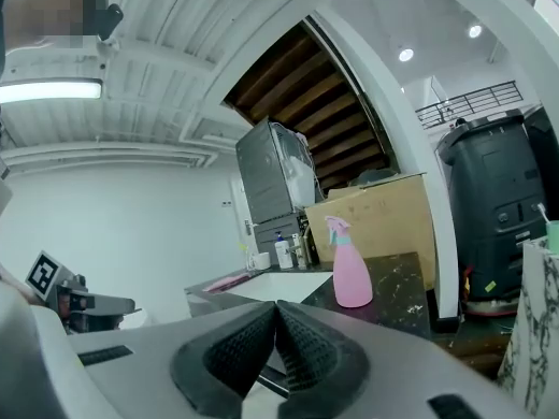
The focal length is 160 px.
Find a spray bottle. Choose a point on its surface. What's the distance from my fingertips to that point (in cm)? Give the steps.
Where the fingertips would meet: at (267, 295), depth ≈ 10.7 cm
Spray bottle: at (353, 279), depth ≈ 31.1 cm
Forward = object depth − fingertip depth = 31.1 − 10.7 = 20.4 cm
Right of the fingertips ≈ 16.5 cm
Down from the fingertips ≈ 7.3 cm
Distance = √(forward² + right² + down²) = √(20.4² + 16.5² + 7.3²) = 27.2 cm
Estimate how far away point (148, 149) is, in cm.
180.1
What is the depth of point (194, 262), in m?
2.327
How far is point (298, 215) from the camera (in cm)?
116.2
